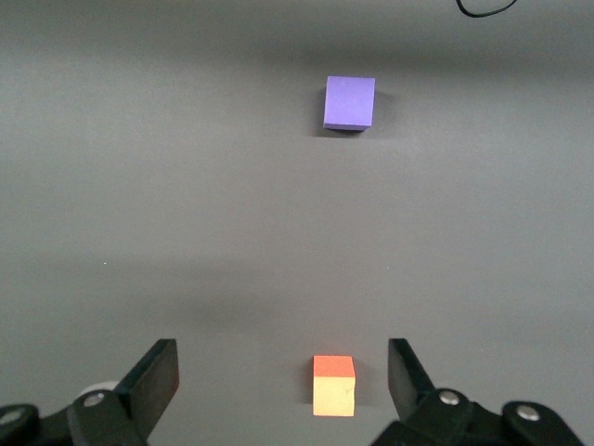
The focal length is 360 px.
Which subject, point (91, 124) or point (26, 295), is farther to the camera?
point (26, 295)

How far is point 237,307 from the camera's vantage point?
57.0cm

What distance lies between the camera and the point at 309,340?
573 mm

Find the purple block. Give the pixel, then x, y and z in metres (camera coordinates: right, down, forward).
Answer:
[349, 102], at (0.065, -0.157, 0.463)

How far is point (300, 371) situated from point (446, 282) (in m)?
0.272

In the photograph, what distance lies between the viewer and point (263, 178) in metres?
0.540

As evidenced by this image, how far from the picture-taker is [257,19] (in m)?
0.508

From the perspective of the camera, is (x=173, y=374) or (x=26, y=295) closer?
(x=173, y=374)

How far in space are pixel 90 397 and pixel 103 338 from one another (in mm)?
566

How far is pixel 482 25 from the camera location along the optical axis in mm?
496

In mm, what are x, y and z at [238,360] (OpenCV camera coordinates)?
(-100, 222, 583)

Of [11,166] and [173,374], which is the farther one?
[11,166]

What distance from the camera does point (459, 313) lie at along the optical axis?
1.822 feet

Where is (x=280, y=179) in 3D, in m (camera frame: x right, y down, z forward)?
(-0.028, -0.067, 0.539)

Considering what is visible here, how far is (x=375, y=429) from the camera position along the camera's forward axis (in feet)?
1.934

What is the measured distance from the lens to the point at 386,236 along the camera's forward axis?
54.4 cm

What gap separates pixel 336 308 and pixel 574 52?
49.7cm

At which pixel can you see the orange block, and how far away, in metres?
[334,386], 0.517 metres

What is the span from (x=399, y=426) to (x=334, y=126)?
44.7cm
